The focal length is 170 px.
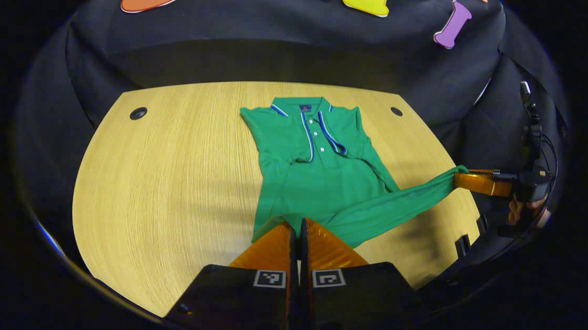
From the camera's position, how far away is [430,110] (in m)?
0.500

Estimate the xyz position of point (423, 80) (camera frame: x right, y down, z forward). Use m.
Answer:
(0.472, -0.346, 0.405)

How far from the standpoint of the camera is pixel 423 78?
0.395 metres

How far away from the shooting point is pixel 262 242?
0.332ft

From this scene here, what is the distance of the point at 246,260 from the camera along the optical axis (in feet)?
0.262

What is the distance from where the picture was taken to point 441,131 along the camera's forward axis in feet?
1.872

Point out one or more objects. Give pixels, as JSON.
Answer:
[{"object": "wooden table", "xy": [176, 177]}, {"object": "green polo shirt", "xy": [329, 182]}]

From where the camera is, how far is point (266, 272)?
0.064m

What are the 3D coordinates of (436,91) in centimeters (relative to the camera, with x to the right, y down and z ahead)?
(54.7, -31.8, 41.5)

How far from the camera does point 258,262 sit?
0.255 feet

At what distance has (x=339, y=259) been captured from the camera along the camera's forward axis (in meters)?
0.080
